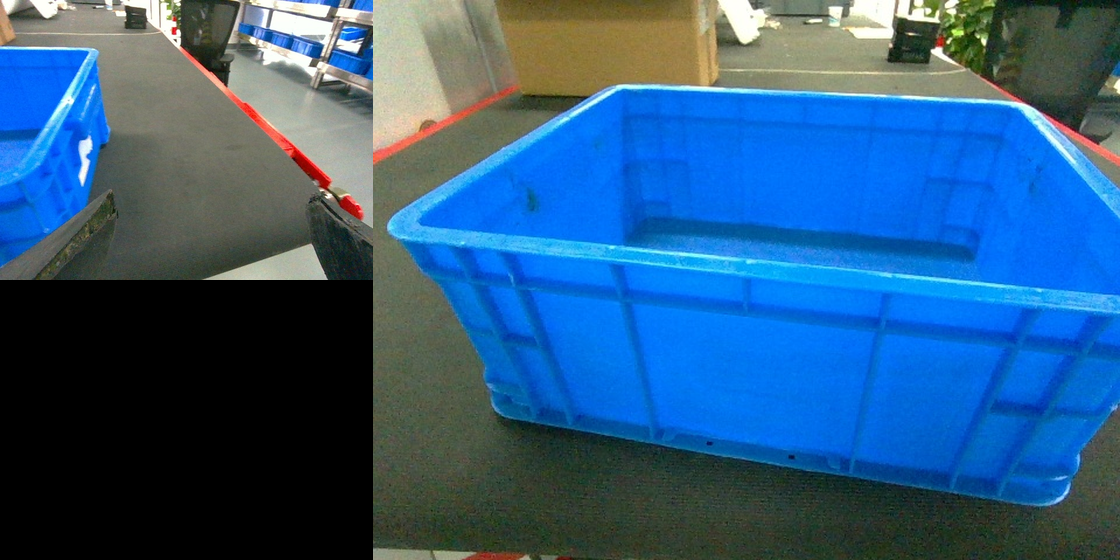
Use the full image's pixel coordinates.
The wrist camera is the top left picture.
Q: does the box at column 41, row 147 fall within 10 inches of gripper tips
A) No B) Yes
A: B)
